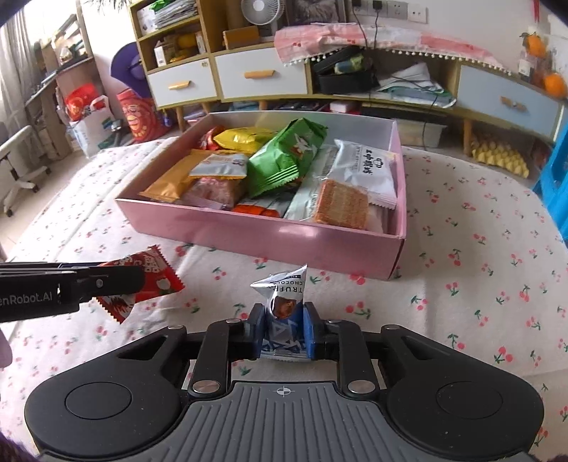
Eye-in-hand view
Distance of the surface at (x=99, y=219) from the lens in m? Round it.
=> 0.28 m
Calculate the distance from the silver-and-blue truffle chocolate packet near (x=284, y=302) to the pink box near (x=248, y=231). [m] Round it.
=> 0.08 m
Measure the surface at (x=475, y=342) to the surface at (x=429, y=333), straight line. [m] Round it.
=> 0.04 m
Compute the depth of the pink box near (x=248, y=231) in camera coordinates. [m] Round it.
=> 0.19 m
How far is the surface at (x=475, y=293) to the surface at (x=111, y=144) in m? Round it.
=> 1.89 m
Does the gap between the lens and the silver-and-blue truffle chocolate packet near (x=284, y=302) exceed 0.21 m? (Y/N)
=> N
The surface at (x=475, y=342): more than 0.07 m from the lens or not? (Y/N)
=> Y
